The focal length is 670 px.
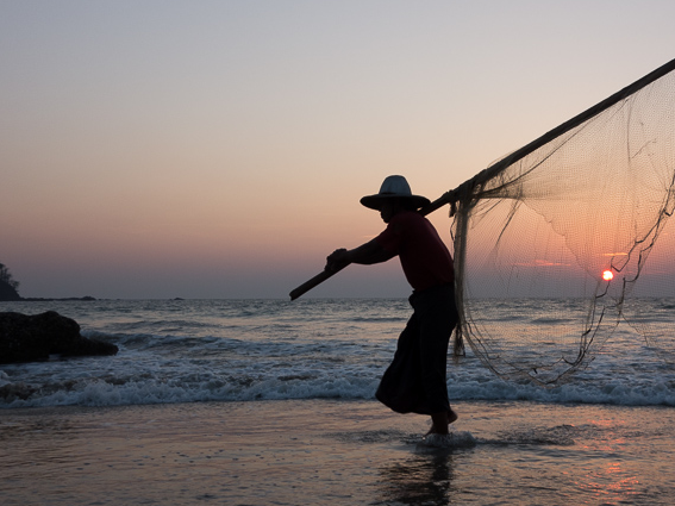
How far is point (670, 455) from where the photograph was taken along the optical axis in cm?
457

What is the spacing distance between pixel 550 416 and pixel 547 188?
2.95 m

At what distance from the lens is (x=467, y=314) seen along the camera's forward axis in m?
5.25

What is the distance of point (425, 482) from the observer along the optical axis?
13.1 feet

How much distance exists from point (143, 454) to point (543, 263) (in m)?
3.34

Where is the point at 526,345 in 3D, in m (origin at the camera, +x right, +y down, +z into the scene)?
(1.44, 0.71, 4.91)

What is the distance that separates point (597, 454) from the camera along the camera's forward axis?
469 cm

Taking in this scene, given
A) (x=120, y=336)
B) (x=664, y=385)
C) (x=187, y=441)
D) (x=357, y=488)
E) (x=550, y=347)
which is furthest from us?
(x=120, y=336)

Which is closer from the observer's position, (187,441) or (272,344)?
(187,441)

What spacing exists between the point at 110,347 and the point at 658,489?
527 inches

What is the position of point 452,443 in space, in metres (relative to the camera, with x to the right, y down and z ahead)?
(0.93, 1.53, 5.18)

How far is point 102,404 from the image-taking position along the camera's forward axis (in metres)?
8.70

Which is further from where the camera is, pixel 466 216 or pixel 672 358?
pixel 466 216

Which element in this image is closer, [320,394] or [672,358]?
[672,358]

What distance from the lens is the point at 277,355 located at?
13840mm

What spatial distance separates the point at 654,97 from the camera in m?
4.29

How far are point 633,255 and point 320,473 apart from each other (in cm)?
256

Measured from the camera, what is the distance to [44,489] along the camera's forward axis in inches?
163

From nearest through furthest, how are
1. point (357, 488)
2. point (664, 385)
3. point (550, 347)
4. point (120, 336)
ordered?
point (357, 488) < point (550, 347) < point (664, 385) < point (120, 336)

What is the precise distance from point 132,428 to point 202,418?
747 mm

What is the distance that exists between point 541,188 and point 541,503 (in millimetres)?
2275

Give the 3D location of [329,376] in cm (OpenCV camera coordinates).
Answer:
(-10, 179, 962)

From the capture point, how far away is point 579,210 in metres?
4.55
